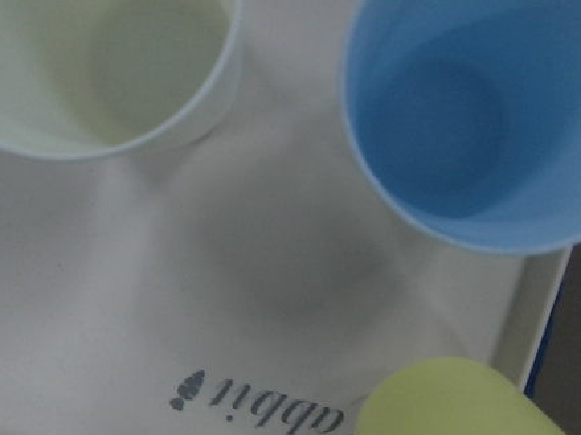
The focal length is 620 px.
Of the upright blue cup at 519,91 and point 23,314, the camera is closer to the upright blue cup at 519,91.
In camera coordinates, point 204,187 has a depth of 0.233m.
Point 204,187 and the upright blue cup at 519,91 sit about 0.116m from each other.
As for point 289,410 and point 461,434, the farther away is point 289,410.
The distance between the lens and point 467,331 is 0.234m.
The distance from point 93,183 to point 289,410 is 0.114m.
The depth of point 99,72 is 0.231m.
